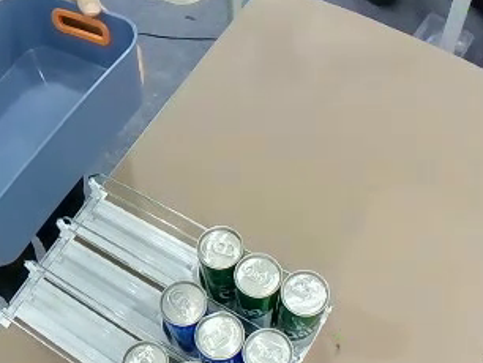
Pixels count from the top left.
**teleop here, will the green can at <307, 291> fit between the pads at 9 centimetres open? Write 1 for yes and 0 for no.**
1

